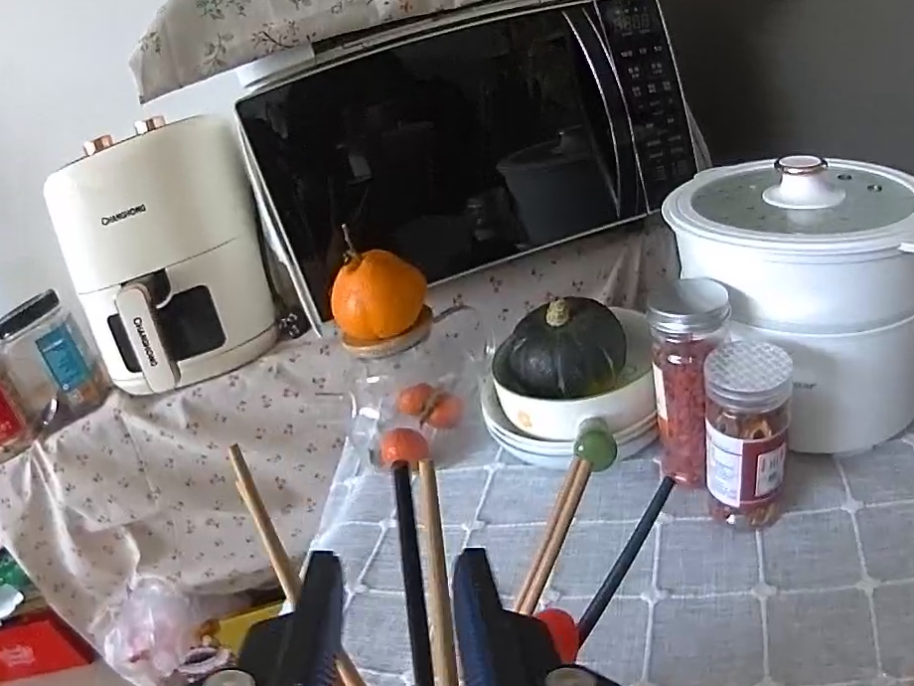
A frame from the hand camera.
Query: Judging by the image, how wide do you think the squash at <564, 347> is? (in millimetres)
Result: 103
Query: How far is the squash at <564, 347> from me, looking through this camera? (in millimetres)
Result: 464
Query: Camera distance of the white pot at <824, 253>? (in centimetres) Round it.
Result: 30
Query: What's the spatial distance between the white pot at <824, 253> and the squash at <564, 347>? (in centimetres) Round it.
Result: 22
